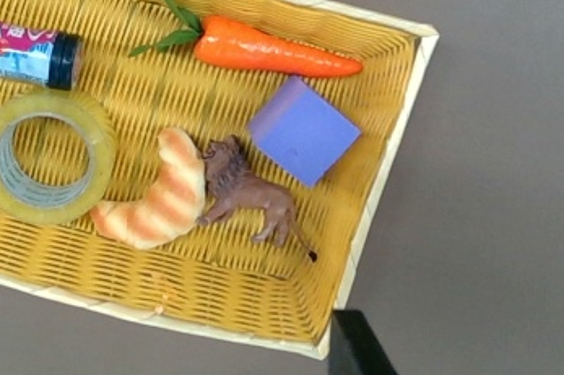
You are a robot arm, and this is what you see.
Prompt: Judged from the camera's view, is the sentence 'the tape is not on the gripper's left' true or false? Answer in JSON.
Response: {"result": "false"}

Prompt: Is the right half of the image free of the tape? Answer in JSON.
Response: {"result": "yes"}

